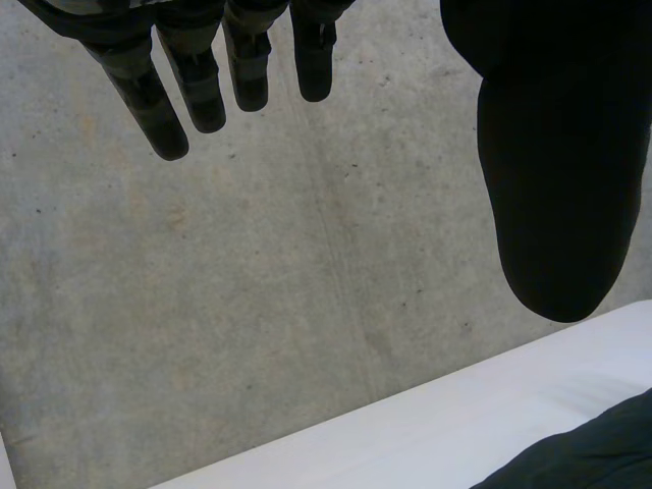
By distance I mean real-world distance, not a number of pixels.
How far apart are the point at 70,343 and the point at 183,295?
18.3cm

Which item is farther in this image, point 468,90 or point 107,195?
point 468,90

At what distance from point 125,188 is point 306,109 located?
13.22 inches

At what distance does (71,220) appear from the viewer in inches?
24.63

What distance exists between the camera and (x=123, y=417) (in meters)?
0.631

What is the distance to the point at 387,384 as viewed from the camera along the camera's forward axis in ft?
2.403

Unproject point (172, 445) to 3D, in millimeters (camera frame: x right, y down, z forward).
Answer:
(-251, 322, 646)

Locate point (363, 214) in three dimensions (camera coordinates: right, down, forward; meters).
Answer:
(0.066, -0.062, 0.736)

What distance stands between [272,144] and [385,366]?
45.0cm

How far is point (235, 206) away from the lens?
68.4 centimetres

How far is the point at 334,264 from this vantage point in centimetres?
72.0

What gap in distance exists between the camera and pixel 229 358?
672 mm

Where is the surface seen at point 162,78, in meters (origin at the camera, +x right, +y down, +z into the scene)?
(-0.275, -0.283, 0.664)

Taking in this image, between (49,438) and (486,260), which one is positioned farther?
(486,260)

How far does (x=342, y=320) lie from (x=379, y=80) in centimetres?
45.3

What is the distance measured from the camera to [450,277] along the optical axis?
77.0 centimetres

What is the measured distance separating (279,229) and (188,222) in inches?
5.97

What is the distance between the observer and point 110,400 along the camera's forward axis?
62.8 centimetres

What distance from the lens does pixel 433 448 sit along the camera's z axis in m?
0.521

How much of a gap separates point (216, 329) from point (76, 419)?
24.8 centimetres

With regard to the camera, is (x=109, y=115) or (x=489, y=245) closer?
(x=109, y=115)
